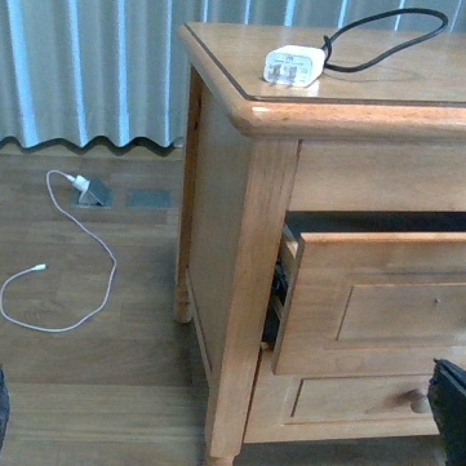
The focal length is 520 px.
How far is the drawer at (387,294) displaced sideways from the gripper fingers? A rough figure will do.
Looks like 21 centimetres to the right.

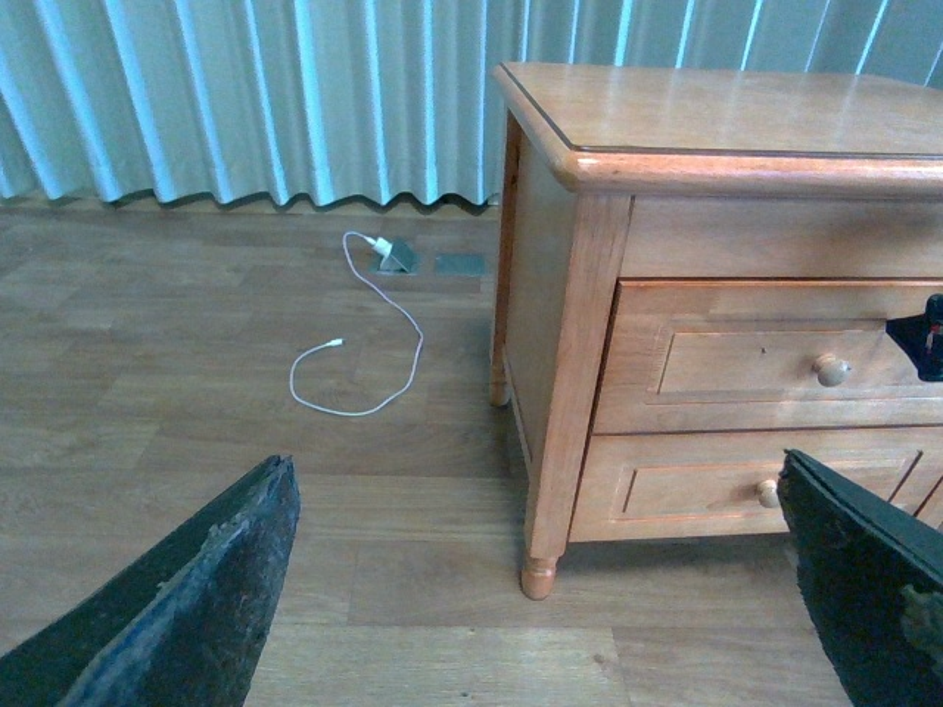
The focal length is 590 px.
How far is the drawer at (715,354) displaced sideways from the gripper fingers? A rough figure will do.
Looks like 19 centimetres to the right.

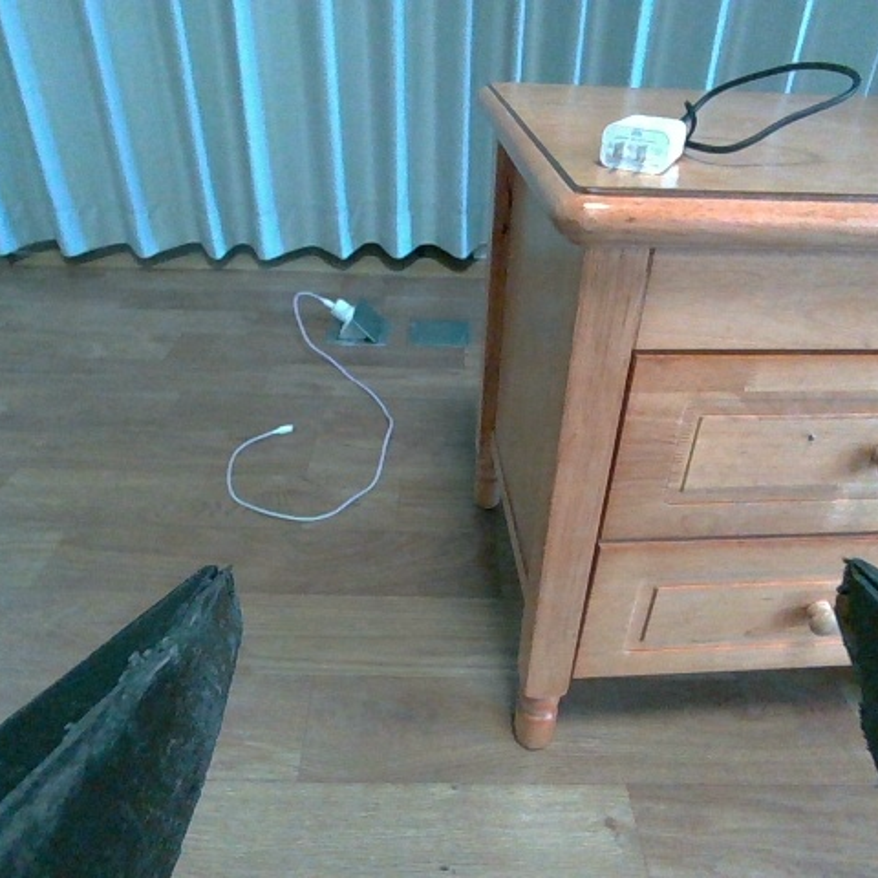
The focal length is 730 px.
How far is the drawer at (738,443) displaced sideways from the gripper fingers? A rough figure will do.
Looks like 18 centimetres to the right.

